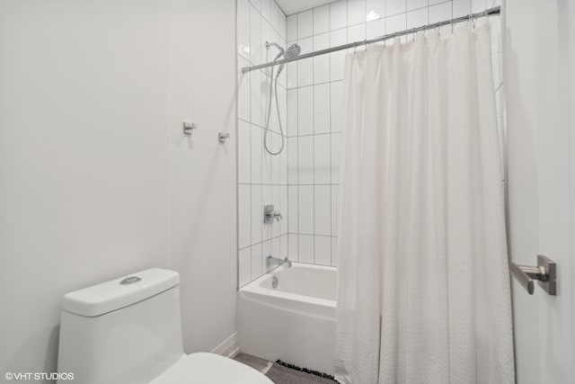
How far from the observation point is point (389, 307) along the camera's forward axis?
1.34 meters

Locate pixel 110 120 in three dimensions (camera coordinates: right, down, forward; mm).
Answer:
(-690, -279, 1075)

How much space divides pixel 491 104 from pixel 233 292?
1.73m

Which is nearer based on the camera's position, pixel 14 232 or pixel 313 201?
pixel 14 232

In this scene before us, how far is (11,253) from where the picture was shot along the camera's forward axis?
2.66ft

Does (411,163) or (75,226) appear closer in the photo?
(75,226)

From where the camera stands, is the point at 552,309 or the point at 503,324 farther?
the point at 503,324

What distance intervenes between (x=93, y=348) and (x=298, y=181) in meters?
1.86

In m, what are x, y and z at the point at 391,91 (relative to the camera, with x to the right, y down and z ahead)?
(0.53, -0.51, 1.41)

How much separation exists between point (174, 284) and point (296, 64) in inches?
82.1

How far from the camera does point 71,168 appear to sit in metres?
0.95

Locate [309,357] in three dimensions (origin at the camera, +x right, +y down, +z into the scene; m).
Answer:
(0.13, 0.97, 1.62)

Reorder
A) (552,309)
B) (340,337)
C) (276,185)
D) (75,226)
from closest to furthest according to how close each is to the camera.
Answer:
(552,309)
(75,226)
(340,337)
(276,185)

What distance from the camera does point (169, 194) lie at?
134 cm

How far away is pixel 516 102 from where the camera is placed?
1.03 m

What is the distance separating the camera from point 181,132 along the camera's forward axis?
1.40 m

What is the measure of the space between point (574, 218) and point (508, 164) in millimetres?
833

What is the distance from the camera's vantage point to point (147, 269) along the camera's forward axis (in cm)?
120

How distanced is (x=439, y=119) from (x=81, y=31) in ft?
4.89

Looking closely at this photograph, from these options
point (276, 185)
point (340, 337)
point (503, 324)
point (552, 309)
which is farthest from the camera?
point (276, 185)

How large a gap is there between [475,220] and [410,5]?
1786 mm

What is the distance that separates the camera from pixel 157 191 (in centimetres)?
128

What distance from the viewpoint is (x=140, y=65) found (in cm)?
120
